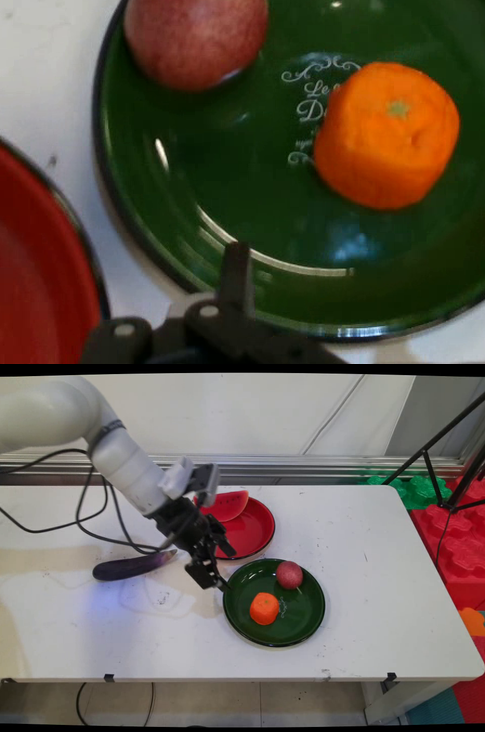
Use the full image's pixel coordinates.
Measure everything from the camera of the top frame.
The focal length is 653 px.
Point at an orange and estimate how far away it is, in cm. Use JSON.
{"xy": [387, 135], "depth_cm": 28.3}
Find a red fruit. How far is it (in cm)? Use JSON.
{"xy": [194, 23], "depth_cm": 28.6}
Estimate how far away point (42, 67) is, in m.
0.339
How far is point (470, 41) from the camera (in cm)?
35.0
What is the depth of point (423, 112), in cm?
28.6
